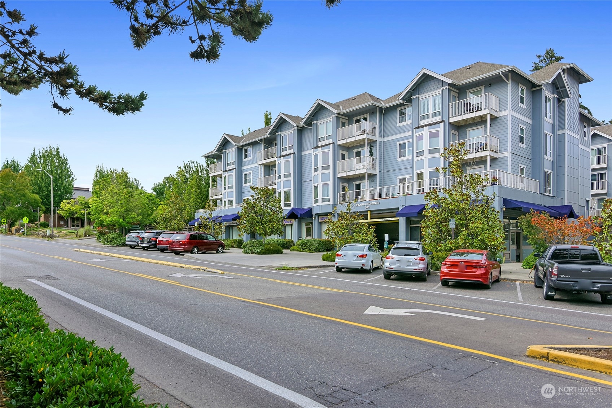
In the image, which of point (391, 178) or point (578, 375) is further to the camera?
point (391, 178)

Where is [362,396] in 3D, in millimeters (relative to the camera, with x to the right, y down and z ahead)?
(646, 2195, 4930)

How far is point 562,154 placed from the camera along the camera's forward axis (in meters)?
34.6

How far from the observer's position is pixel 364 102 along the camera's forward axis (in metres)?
38.9

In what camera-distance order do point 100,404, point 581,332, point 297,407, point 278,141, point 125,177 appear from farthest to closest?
point 125,177 > point 278,141 > point 581,332 > point 297,407 > point 100,404

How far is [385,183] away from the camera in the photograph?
3828 cm

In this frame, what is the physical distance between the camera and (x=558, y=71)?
33531 mm

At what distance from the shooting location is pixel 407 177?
36.5 meters

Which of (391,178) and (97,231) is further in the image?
(97,231)

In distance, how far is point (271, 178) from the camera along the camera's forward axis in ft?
159

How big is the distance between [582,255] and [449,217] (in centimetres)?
840

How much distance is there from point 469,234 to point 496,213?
6.51ft

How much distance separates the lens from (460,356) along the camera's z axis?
21.3 ft

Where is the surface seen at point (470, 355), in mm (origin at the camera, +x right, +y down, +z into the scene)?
(2488, 2300, 6578)

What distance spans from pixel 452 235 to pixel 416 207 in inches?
372

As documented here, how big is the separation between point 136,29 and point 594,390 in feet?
28.1

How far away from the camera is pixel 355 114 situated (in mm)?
40719

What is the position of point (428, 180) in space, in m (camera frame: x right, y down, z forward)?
(9.17, -1.79, 32.56)

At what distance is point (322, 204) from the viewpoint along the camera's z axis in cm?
4019

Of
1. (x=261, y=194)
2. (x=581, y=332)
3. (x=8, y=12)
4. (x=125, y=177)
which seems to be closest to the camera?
(x=8, y=12)

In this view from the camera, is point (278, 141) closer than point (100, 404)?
No

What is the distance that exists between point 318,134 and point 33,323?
37.6 metres

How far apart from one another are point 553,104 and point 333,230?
841 inches
